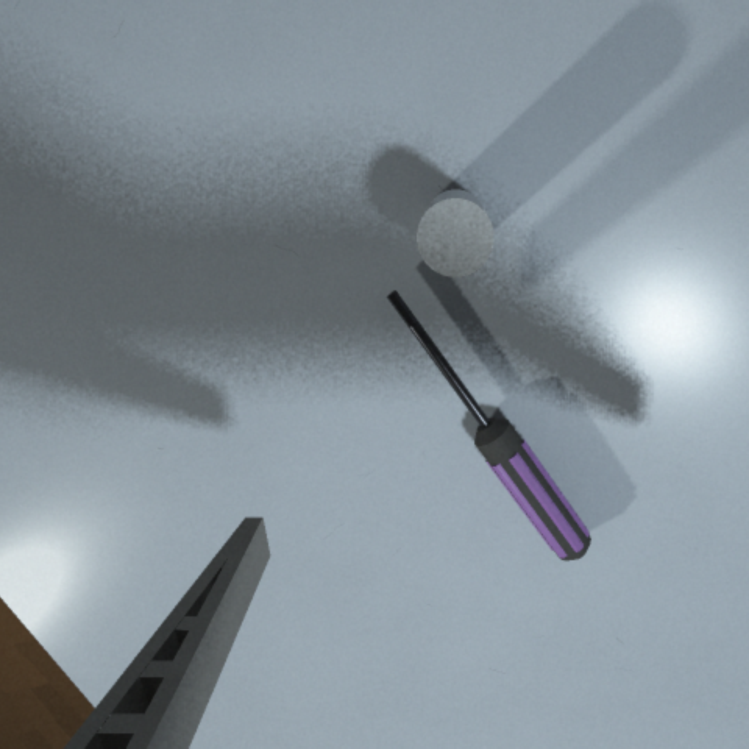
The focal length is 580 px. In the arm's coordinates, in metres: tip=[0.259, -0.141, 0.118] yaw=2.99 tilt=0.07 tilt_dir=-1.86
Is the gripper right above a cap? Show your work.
Cap: pixel (454, 234)
Going straight down, the gripper lands at: (501, 461)
Error right in the image ≈ -0.012 m
Error up in the image ≈ 0.064 m
Image right, in the arm's axes = (cos(yaw), sin(yaw)) = (cos(2.99), sin(2.99)) = (-0.989, 0.151)
Image up, in the arm's axes = (-sin(yaw), cos(yaw)) = (-0.151, -0.989)
Move = error right * image right + error up * image up = -0.012 * (-0.989, 0.151) + 0.064 * (-0.151, -0.989) = (0.002, -0.065) m
Target = tip + move = (0.259, -0.141) + (0.002, -0.065) = (0.261, -0.206) m
Length of the move = sqrt(0.002^2 + (-0.065)^2) = 0.065 m
Lined up (within 0.02 m)? 0.065 >= 0.02, so no
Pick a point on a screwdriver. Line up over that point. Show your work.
Screwdriver: pixel (512, 461)
Going straight down, the gripper lands at: (501, 461)
Error right in the image ≈ 0.003 m
Error up in the image ≈ 0.000 m
Image right, in the arm's axes = (cos(yaw), sin(yaw)) = (cos(2.99), sin(2.99)) = (-0.989, 0.151)
Image up, in the arm's axes = (-sin(yaw), cos(yaw)) = (-0.151, -0.989)
Move = error right * image right + error up * image up = 0.003 * (-0.989, 0.151) + 0.000 * (-0.151, -0.989) = (-0.003, 0.000) m
Target = tip + move = (0.259, -0.141) + (-0.003, 0.000) = (0.256, -0.141) m
Length of the move = sqrt((-0.003)^2 + 0.000^2) = 0.003 m
Lined up already (within 0.02 m)? 0.003 < 0.02, so yes
